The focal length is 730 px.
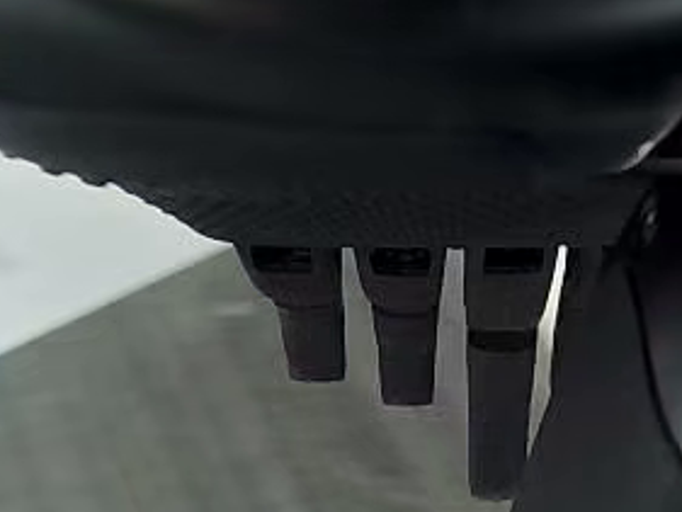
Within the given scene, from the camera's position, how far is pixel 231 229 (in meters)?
0.091

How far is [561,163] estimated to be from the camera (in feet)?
0.200

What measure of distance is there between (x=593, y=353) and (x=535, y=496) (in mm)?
17

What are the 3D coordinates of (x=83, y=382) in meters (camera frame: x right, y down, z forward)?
(-0.219, 0.112, 0.669)

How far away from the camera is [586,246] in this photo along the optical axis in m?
0.081

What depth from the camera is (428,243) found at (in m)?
0.086

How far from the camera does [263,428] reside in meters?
0.622

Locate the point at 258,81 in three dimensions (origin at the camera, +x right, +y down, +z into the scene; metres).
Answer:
(-0.006, -0.012, 0.057)

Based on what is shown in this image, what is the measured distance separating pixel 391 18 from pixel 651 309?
2.9cm

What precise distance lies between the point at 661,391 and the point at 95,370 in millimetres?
668

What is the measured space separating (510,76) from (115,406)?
2.128 ft

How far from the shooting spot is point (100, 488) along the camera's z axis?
0.622 m

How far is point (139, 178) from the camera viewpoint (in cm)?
7.0

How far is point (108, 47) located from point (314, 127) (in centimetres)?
1.5

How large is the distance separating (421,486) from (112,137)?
556 mm

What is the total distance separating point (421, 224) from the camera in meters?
0.079

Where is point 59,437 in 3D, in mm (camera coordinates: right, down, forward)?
(-234, 156, 648)

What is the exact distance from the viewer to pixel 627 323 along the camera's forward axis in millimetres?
57
